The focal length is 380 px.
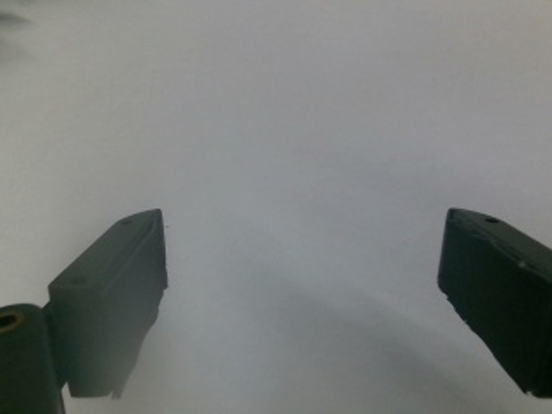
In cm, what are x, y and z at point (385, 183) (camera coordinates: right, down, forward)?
(4.8, -1.0, 16.4)

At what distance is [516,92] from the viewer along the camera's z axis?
7.45 inches

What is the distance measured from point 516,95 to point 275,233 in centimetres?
14.1

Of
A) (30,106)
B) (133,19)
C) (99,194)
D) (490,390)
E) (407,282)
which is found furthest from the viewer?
(133,19)

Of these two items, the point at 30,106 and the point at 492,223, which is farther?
the point at 30,106

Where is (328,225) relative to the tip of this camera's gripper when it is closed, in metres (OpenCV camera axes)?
(0.015, -0.001, 0.042)

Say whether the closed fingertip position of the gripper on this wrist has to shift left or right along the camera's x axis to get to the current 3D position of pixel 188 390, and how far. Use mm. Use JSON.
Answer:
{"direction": "left", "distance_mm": 35}

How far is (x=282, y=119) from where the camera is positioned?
0.634 feet

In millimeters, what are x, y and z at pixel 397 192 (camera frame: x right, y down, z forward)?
(52, -6, 161)

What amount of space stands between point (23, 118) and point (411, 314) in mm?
233

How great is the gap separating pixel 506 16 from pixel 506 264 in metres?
0.22

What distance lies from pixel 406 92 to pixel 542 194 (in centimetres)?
8.0

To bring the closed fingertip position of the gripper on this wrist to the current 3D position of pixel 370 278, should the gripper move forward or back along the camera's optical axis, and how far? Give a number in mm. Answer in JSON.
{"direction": "forward", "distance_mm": 27}

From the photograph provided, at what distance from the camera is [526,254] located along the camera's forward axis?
73mm

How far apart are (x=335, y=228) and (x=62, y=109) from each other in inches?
6.97

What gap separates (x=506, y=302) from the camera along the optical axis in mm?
74

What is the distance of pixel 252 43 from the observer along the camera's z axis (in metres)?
0.24

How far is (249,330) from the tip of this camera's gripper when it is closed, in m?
0.04

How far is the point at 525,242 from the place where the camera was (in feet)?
0.26

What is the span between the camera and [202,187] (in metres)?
0.17

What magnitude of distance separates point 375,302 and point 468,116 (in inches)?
4.25

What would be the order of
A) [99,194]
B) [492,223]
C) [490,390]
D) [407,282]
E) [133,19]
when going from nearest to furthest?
[492,223] < [490,390] < [407,282] < [99,194] < [133,19]

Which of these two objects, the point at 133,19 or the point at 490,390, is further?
the point at 133,19

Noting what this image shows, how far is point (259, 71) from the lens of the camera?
0.720 feet

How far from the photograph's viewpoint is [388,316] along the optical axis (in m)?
0.13

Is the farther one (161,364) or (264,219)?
(264,219)

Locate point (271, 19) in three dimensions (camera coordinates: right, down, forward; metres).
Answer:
(-0.003, -0.126, 0.252)
